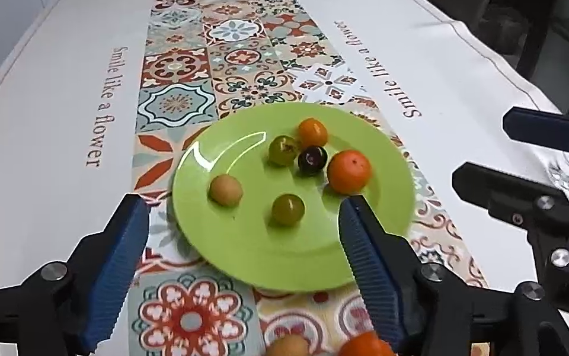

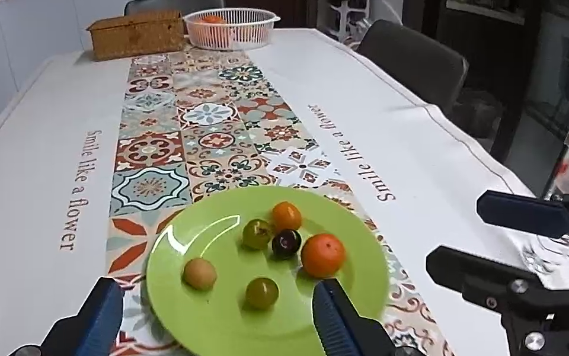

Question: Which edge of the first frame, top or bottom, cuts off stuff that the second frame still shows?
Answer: Top

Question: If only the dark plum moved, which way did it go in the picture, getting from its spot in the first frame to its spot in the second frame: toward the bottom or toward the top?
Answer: Toward the bottom

